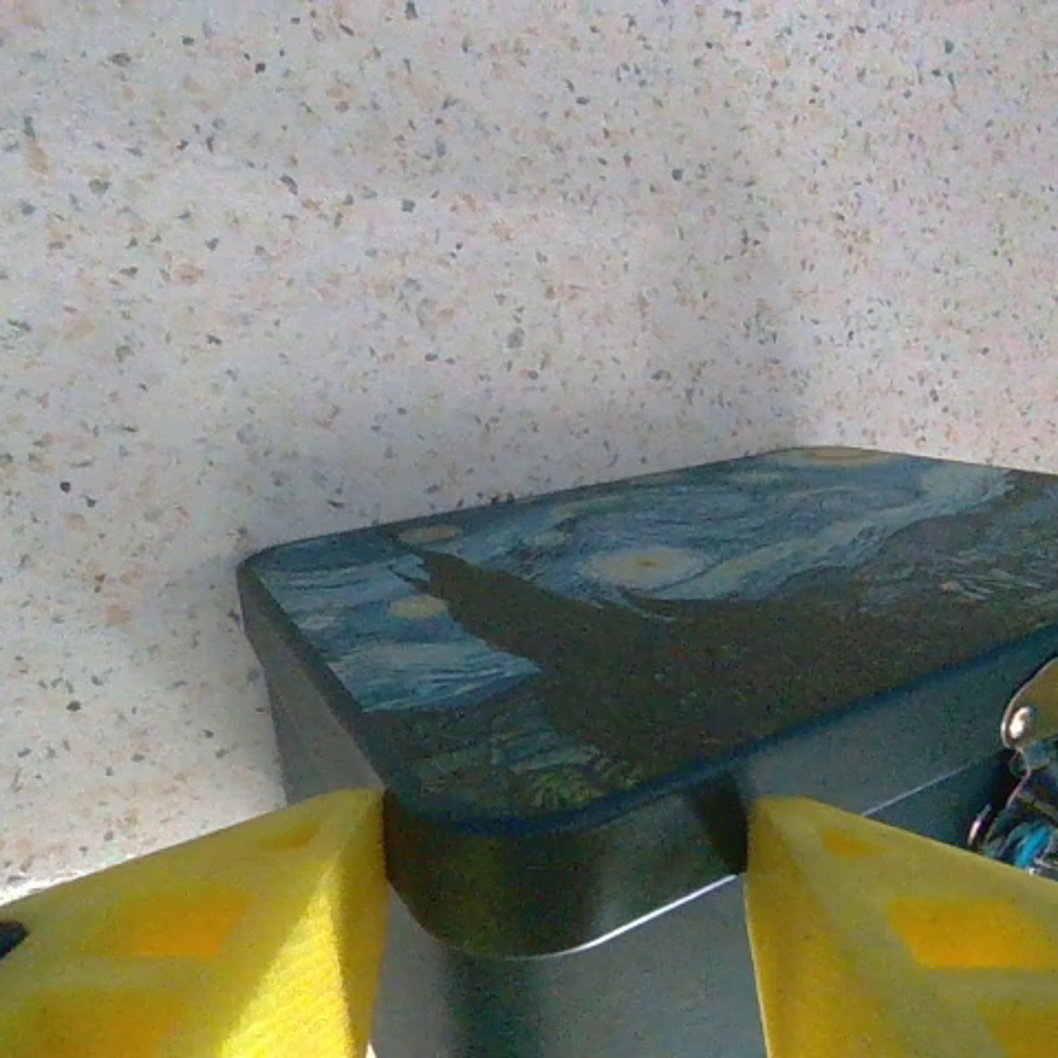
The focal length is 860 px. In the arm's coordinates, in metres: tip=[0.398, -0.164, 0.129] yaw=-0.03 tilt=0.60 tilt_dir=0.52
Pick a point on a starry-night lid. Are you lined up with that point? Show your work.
Starry-night lid: at (549, 651)
Spot straight below the gripper: (564, 843)
Error right in the picture ≈ 0.013 m
Error up in the picture ≈ 0.012 m
Picture right, in the arm's axes = (cos(yaw), sin(yaw)) = (cos(-0.03), sin(-0.03)) = (1.000, -0.030)
Picture up, in the arm's axes = (-sin(yaw), cos(yaw)) = (0.030, 1.000)
Move = error right * picture right + error up * picture up = 0.013 * (1.000, -0.030) + 0.012 * (0.030, 1.000) = (0.013, 0.012) m
Target = tip + move = (0.398, -0.164) + (0.013, 0.012) = (0.411, -0.152) m
Distance to move = sqrt(0.013^2 + 0.012^2) = 0.018 m
Lined up (within 0.02 m)? 0.018 < 0.02, so yes
